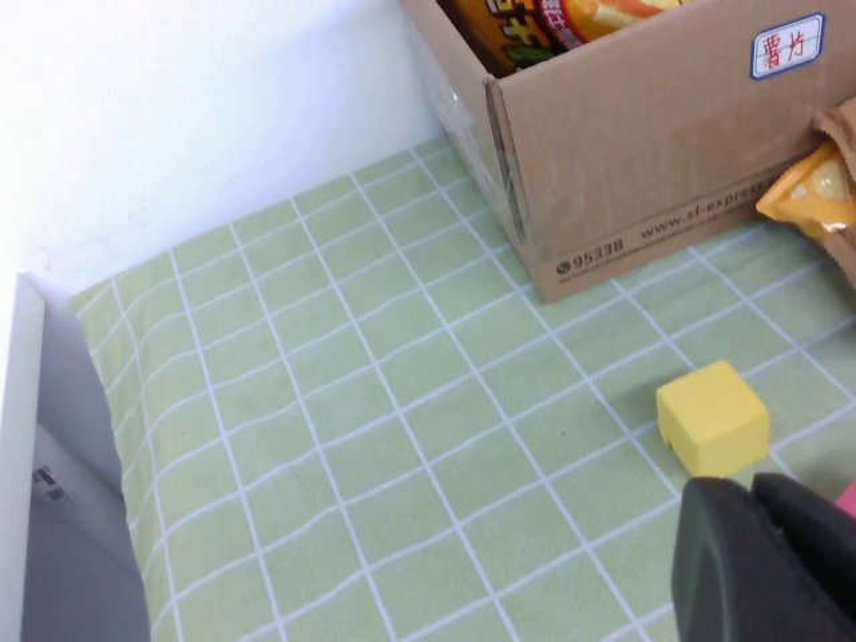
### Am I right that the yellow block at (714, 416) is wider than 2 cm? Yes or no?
Yes.

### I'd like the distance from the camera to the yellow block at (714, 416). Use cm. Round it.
It's about 37 cm away.

